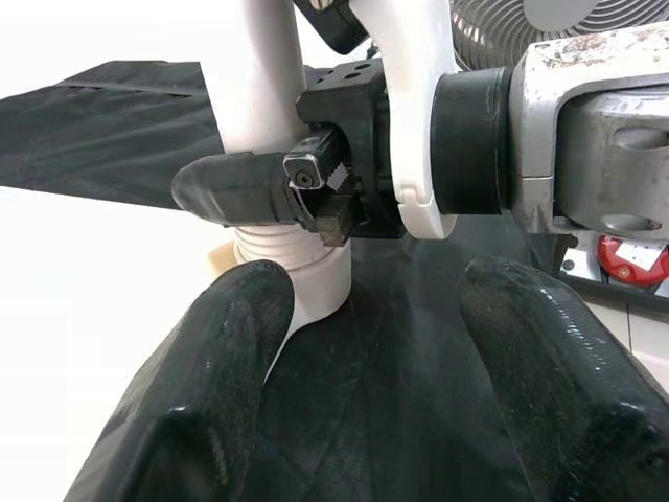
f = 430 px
**Question:** I want to know how far the spot at 248,430 is from the camera. Give it in m.
**Answer:** 0.071 m

**Question:** Estimate the distance between the camera and the spot at 206,386. Give it in m.
**Answer:** 0.058 m

**Question:** What distance is the spot at 582,155 from the camera at? Give it in m.
**Answer:** 0.100 m

**Question:** Give me the range from the camera to the spot at 223,19. Give it in m.
**Answer:** 0.127 m

**Question:** How far is the spot at 75,104 from the spot at 241,449? Give it in m.
**Answer:** 0.540 m

**Question:** Of the spot at 241,449 and the spot at 217,202, which sits deeper in the scene?
**Answer:** the spot at 217,202

**Question:** How far does the camera sit from the spot at 75,104? Give it in m.
**Answer:** 0.480 m

**Question:** Can you estimate how far the spot at 248,430 is from the spot at 217,202? Give it in m.
**Answer:** 0.096 m

